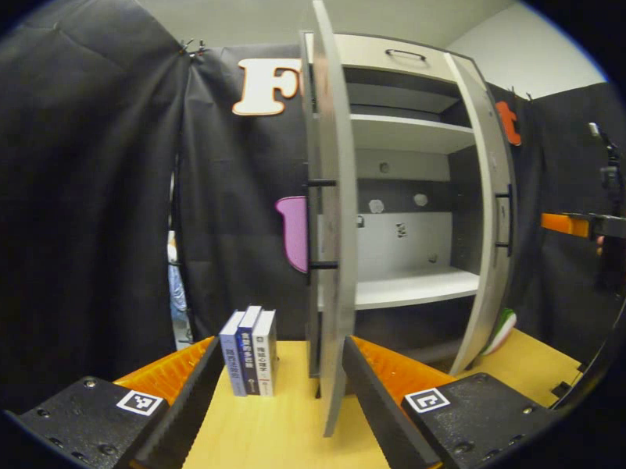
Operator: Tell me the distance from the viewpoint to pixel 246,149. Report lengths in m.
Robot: Approx. 0.758m
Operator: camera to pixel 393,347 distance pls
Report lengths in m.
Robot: Approx. 0.595m
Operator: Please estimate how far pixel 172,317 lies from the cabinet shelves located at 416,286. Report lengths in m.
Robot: Approx. 0.767m
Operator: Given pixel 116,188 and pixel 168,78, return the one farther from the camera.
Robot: Pixel 168,78
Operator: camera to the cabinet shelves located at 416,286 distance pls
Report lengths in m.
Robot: Approx. 0.593m
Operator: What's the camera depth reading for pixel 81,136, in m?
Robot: Approx. 0.301m
